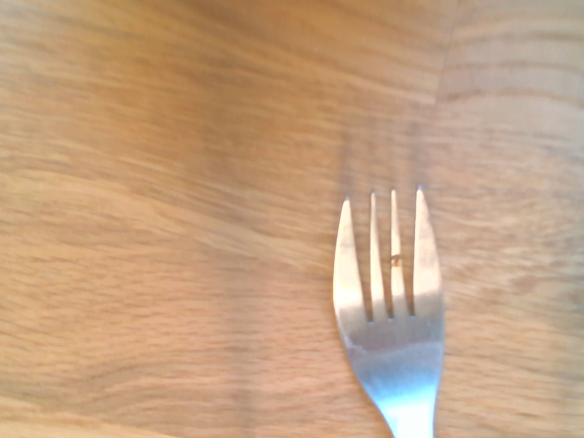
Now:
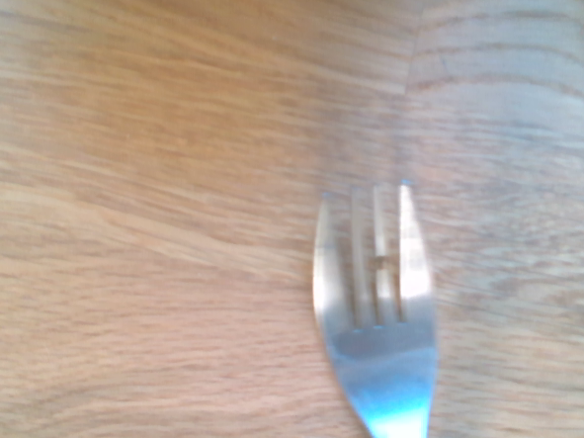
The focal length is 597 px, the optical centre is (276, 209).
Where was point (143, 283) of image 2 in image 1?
[189, 271]
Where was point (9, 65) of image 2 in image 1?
[73, 68]
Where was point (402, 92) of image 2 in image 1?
[432, 102]
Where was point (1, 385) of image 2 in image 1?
[56, 360]
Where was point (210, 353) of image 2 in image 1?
[249, 337]
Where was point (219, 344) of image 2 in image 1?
[257, 329]
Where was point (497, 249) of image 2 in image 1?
[515, 249]
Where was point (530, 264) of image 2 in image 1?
[546, 263]
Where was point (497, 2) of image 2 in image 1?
[523, 21]
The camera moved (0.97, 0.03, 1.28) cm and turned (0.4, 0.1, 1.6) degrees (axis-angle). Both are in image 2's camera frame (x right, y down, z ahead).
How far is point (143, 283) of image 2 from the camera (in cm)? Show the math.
Match in image 1: (189, 271)
Lens distortion: small
With the camera's turn undone = (189, 271) rotated by (-0.4, -0.1, -1.6) degrees = (190, 278)
Disparity in x = 190 - 143 = 47 px
Pixels from centre = 190 - 276 = -86 px
Depth = (focal length × move right - pixels from centre × move ahead) / disparity = (597 × 0.97 - (-86) × 1.28) / 47 = (579.09 - (-110.08)) / 47 = 689.17 / 47 = 14.7 cm
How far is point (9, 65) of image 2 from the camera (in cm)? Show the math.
Match in image 1: (73, 68)
Lens distortion: small
With the camera's turn undone = (73, 68) rotated by (-0.4, -0.1, -1.6) degrees = (68, 78)
Disparity in x = 68 - 9 = 59 px
Pixels from centre = 68 - 276 = -208 px
Depth = (focal length × move right - pixels from centre × move ahead) / disparity = (597 × 0.97 - (-208) × 1.28) / 59 = (579.09 - (-266.24)) / 59 = 845.33 / 59 = 14.3 cm
